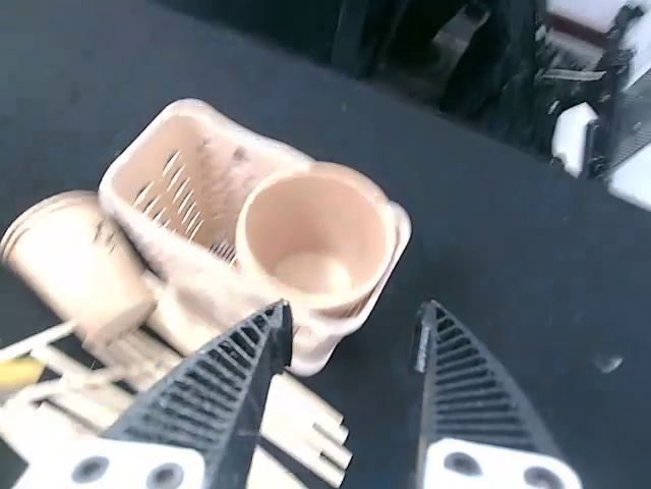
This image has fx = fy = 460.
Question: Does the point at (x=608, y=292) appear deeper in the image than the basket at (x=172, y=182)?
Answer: yes

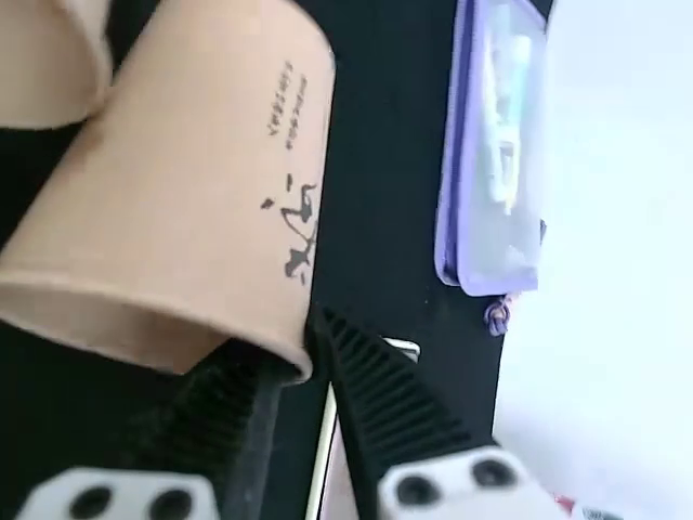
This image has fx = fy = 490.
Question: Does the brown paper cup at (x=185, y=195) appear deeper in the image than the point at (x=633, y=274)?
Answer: no

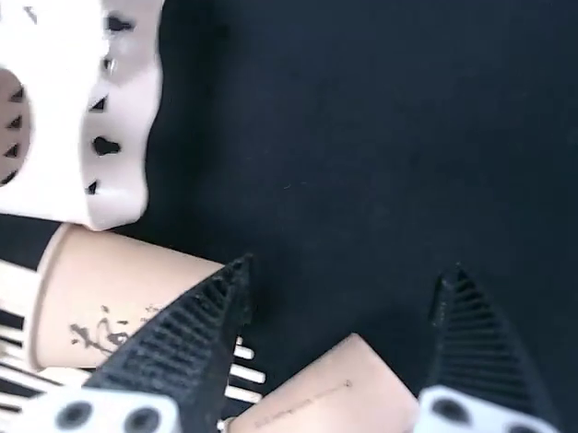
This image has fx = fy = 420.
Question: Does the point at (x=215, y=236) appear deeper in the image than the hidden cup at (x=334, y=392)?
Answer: yes

